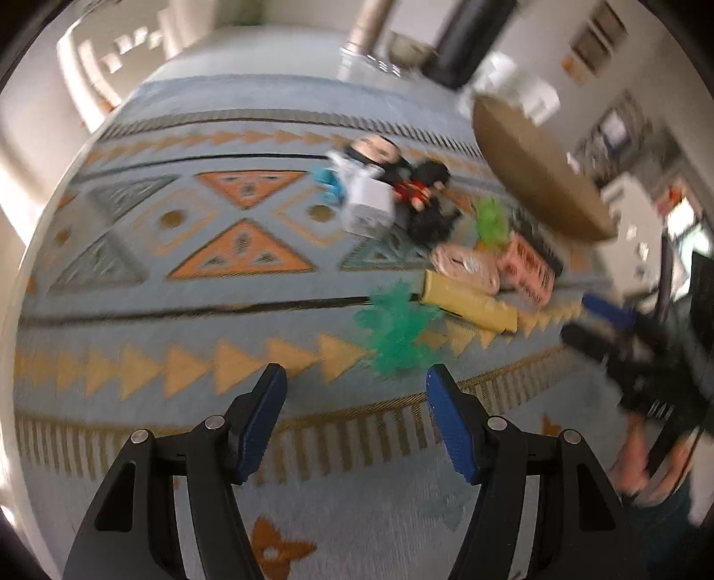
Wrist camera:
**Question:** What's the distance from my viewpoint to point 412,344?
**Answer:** It's about 5.4 in away.

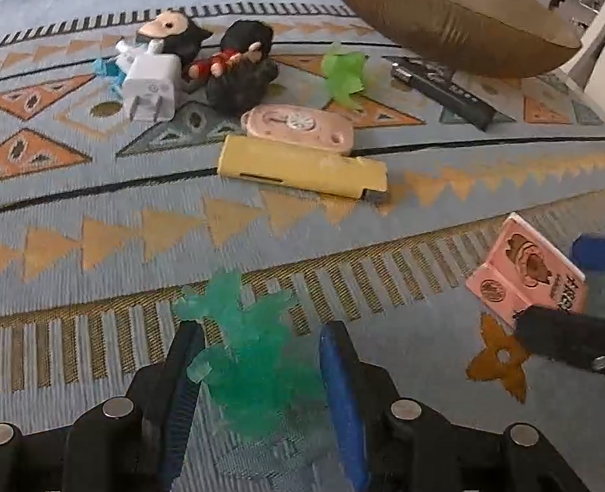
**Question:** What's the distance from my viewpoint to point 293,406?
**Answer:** It's about 4.9 in away.

